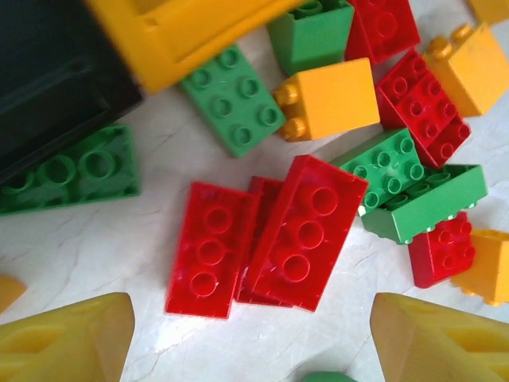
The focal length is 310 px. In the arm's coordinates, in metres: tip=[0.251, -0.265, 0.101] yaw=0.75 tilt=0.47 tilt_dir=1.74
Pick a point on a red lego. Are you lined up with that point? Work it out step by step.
Red lego: pixel (303, 239)
Going straight down, the gripper lands at: (218, 257)
Gap right in the picture ~ 0.035 m
Gap up in the picture ~ 0.011 m
Picture right, in the arm's axes = (cos(yaw), sin(yaw)) = (cos(0.75), sin(0.75)) = (0.732, 0.682)
Picture up, in the arm's axes = (-sin(yaw), cos(yaw)) = (-0.682, 0.732)
Move = gap right * picture right + gap up * picture up = 0.035 * (0.732, 0.682) + 0.011 * (-0.682, 0.732) = (0.018, 0.032) m
Goal = tip + move = (0.251, -0.265) + (0.018, 0.032) = (0.269, -0.233) m
Distance to move = sqrt(0.018**2 + 0.032**2) = 0.037 m
Lined up (within 0.02 m)? 0.037 >= 0.02, so no
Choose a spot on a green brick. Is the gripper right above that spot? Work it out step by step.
Green brick: pixel (239, 109)
Going straight down, the gripper lands at: (218, 257)
Gap right in the picture ~ 0.011 m
Gap up in the picture ~ 0.070 m
Picture right, in the arm's axes = (cos(yaw), sin(yaw)) = (cos(0.75), sin(0.75)) = (0.732, 0.682)
Picture up, in the arm's axes = (-sin(yaw), cos(yaw)) = (-0.682, 0.732)
Move = gap right * picture right + gap up * picture up = 0.011 * (0.732, 0.682) + 0.070 * (-0.682, 0.732) = (-0.040, 0.059) m
Goal = tip + move = (0.251, -0.265) + (-0.040, 0.059) = (0.211, -0.206) m
Distance to move = sqrt((-0.040)**2 + 0.059**2) = 0.071 m
Lined up (within 0.02 m)? 0.071 >= 0.02, so no
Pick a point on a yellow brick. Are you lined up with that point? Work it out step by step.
Yellow brick: pixel (469, 64)
Going straight down, the gripper lands at: (218, 257)
Gap right in the picture ~ 0.133 m
Gap up in the picture ~ 0.097 m
Picture right, in the arm's axes = (cos(yaw), sin(yaw)) = (cos(0.75), sin(0.75)) = (0.732, 0.682)
Picture up, in the arm's axes = (-sin(yaw), cos(yaw)) = (-0.682, 0.732)
Move = gap right * picture right + gap up * picture up = 0.133 * (0.732, 0.682) + 0.097 * (-0.682, 0.732) = (0.031, 0.162) m
Goal = tip + move = (0.251, -0.265) + (0.031, 0.162) = (0.282, -0.103) m
Distance to move = sqrt(0.031**2 + 0.162**2) = 0.165 m
Lined up (within 0.02 m)? 0.165 >= 0.02, so no
